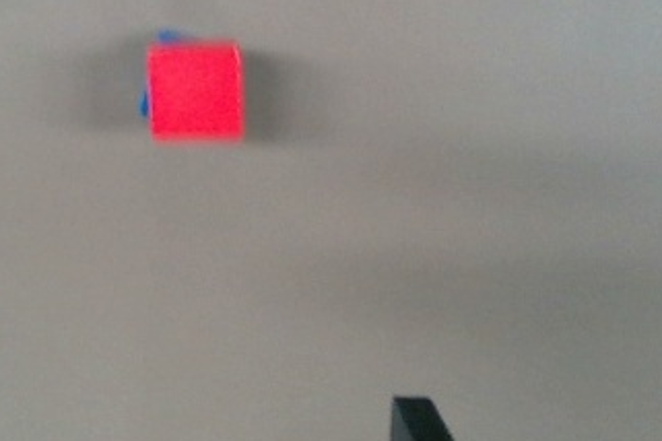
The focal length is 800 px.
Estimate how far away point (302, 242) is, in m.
0.54
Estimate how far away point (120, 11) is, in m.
0.51
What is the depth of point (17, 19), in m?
0.52
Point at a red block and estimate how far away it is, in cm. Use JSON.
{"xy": [196, 77], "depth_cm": 42.9}
